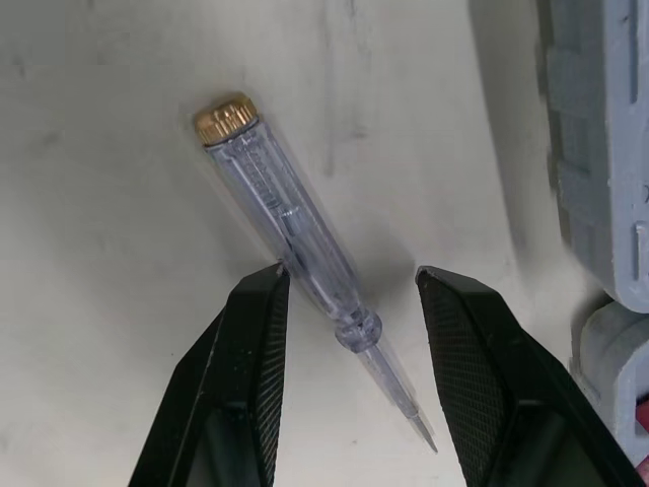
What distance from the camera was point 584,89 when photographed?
72 millimetres

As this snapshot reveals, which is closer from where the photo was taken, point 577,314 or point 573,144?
point 573,144

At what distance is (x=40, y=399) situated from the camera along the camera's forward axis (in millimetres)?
104

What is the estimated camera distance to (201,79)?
76 millimetres

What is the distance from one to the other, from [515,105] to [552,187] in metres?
0.023

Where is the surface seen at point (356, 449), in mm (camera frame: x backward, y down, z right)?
(-127, 65, 10)

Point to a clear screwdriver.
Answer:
(289, 229)

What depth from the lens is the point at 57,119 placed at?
0.075 metres

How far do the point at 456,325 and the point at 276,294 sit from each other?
0.040 metres

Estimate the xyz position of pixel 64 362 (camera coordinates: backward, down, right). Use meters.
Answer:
(-0.100, 0.029, -0.066)

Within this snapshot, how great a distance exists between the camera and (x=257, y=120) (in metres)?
0.080

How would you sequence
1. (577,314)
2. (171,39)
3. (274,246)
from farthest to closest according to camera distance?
(577,314) → (274,246) → (171,39)

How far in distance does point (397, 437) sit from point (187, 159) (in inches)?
4.13

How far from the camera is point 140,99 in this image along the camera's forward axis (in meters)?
0.076

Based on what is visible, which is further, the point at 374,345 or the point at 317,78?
the point at 374,345

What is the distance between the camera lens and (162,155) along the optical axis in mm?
81

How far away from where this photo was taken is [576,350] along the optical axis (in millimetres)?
122

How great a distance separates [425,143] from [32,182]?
82mm
